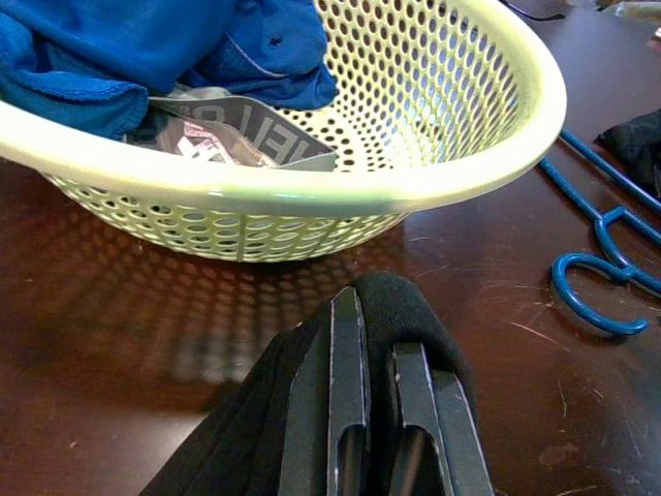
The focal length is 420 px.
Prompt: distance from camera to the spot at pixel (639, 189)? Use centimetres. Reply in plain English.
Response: The distance from the camera to the spot at pixel (639, 189) is 32.1cm.

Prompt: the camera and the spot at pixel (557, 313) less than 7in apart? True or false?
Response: false

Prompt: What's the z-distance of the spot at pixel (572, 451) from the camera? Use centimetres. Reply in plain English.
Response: Measured from the camera, the spot at pixel (572, 451) is 18.3cm away.

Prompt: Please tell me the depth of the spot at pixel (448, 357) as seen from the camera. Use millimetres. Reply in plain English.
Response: The spot at pixel (448, 357) lies at roughly 75mm from the camera.

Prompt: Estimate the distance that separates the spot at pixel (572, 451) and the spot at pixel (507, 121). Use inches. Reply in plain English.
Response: Going straight from the spot at pixel (572, 451) to the spot at pixel (507, 121) covers 5.8in.

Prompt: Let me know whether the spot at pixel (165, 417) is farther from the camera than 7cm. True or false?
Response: true

